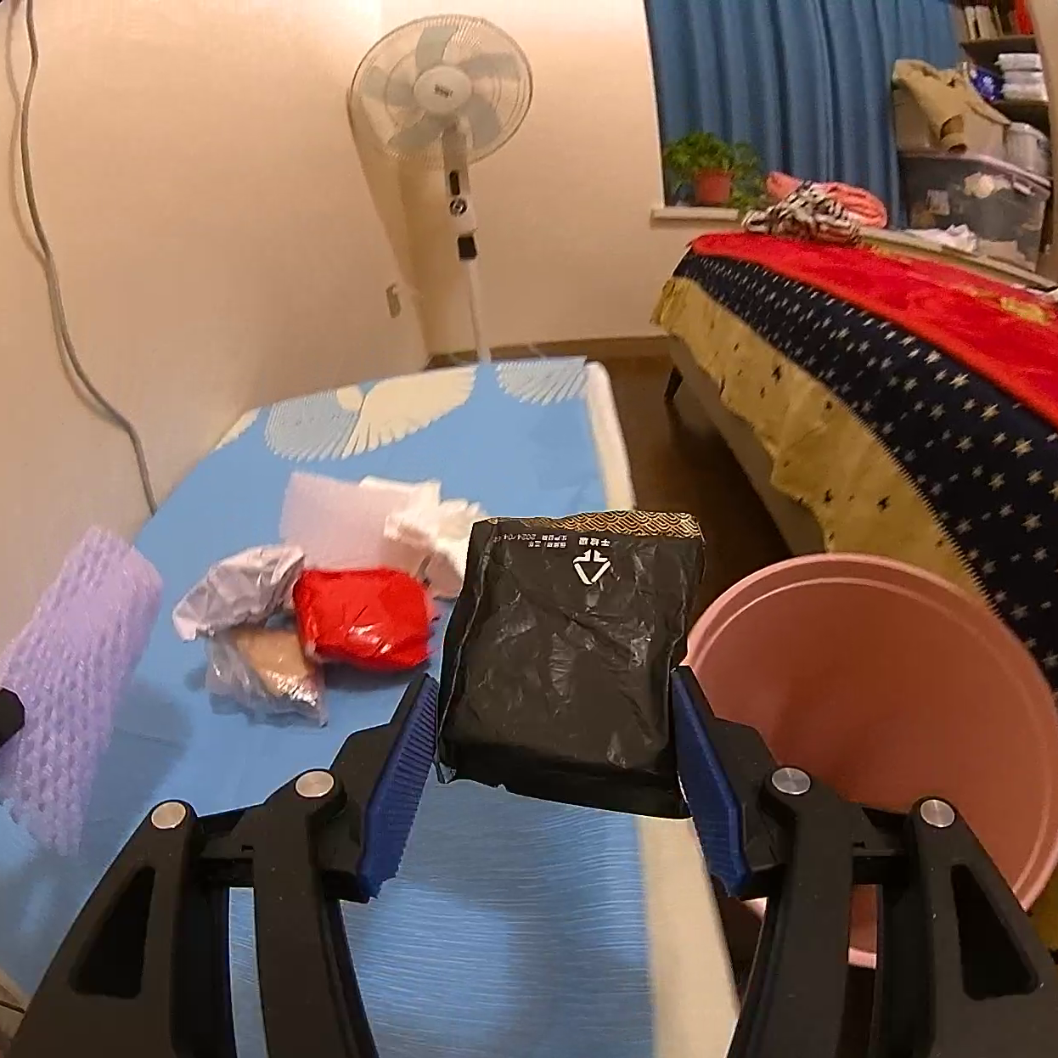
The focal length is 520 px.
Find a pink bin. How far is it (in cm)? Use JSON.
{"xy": [879, 680], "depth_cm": 31.0}
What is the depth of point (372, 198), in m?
1.027
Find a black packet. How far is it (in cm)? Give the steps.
Pixel: (567, 630)
Edges: (443, 650), (676, 665)
Apparent size = sqrt((676 - 443)^2 + (665 - 650)^2) = 233 px
Actual size ≈ 5.9 cm
Depth = focal length * actual size / apparent size = 520 * 5.9 / 233 = 13.2 cm
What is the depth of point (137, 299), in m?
0.370
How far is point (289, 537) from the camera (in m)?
0.312
